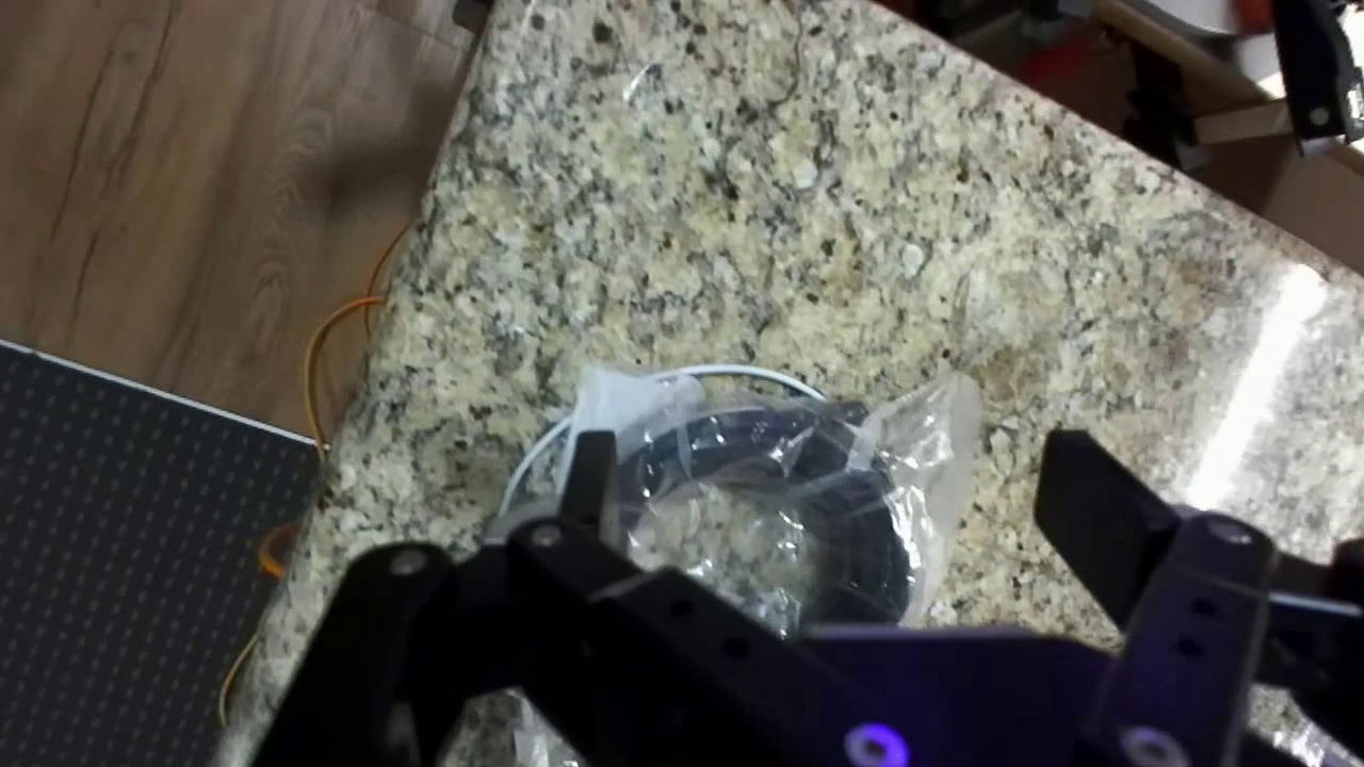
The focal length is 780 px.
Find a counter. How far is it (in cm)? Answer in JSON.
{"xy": [735, 234], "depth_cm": 29.4}
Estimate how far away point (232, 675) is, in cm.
110.7
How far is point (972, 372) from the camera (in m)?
0.324
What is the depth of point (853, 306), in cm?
30.8
